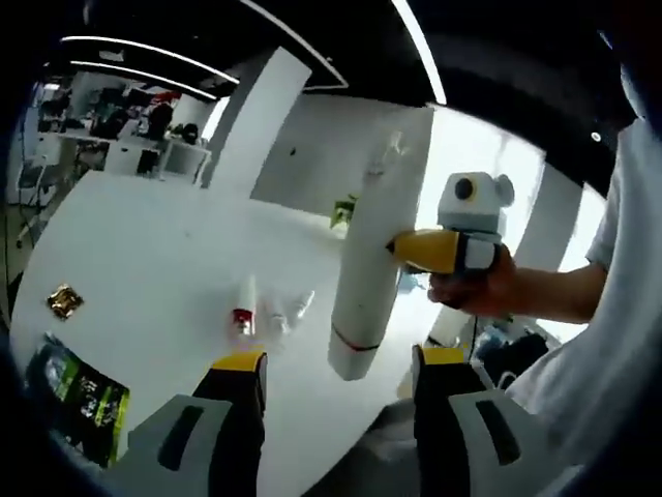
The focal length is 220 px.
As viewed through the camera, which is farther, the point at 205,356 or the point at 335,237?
the point at 335,237

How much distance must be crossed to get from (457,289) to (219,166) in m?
2.940

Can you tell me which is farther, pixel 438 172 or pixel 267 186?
pixel 267 186

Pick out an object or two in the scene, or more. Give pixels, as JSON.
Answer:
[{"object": "small gold packet", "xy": [64, 301]}, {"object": "red band", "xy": [243, 311]}, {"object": "dark green packet", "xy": [83, 399]}]

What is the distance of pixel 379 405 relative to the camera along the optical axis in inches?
11.20

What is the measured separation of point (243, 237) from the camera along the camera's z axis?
670 mm

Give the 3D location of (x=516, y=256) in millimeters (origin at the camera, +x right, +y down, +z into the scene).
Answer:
(2007, 85, 1814)

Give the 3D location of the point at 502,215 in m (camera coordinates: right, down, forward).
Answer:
(0.161, -0.032, 0.166)

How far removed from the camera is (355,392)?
29.6 cm

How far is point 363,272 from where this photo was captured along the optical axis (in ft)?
0.400

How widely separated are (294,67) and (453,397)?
11.478ft

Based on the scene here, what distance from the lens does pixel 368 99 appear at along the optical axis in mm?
2773

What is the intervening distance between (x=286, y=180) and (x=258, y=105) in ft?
4.425

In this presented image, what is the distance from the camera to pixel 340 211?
1231 mm

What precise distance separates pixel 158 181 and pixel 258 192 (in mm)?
3023

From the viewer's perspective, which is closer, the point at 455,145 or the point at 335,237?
the point at 335,237

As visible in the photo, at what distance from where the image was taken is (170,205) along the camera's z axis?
1.929 feet

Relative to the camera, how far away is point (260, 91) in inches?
86.89
